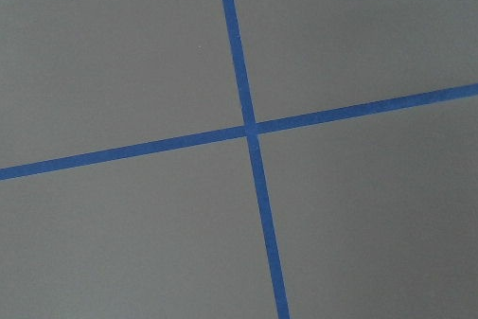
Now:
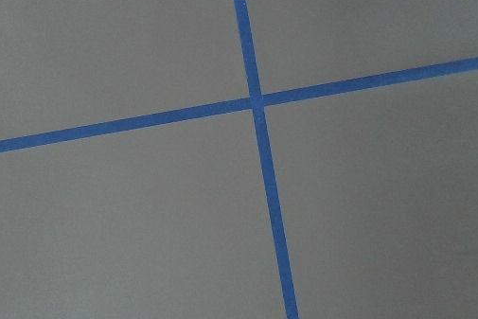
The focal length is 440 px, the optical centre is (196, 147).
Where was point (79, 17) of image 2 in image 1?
[80, 50]
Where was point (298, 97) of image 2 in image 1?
[291, 124]
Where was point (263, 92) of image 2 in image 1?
[257, 120]
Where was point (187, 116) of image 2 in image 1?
[184, 144]
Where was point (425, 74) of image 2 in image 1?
[412, 102]
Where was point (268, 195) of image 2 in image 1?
[263, 219]
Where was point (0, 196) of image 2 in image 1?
[4, 221]
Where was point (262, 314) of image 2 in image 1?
out of view
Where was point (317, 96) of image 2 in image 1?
[309, 123]
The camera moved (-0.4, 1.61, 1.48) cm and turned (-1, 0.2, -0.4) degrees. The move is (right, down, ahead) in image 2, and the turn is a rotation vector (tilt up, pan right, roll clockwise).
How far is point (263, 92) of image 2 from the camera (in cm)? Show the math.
In image 1: (257, 120)
Lens distortion: small
Corrected for the turn = (257, 120) rotated by (1, -0.2, 0.4) degrees = (256, 113)
Disparity in y = 113 - 92 = 21 px
Pixels from centre = 113 - 147 = -34 px
Depth = (focal length * move down - pixels from centre * move ahead) / disparity = (440 * 1.61 - (-34) * 1.48) / 21 = (708.4 - (-50.32)) / 21 = 758.72 / 21 = 36.1 cm
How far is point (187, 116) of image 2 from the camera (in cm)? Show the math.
In image 1: (184, 144)
Lens distortion: small
Corrected for the turn = (184, 144) rotated by (1, -0.2, 0.4) degrees = (183, 136)
Disparity in y = 136 - 116 = 20 px
Pixels from centre = 136 - 147 = -11 px
Depth = (focal length * move down - pixels from centre * move ahead) / disparity = (440 * 1.61 - (-11) * 1.48) / 20 = (708.4 - (-16.28)) / 20 = 724.68 / 20 = 36.2 cm
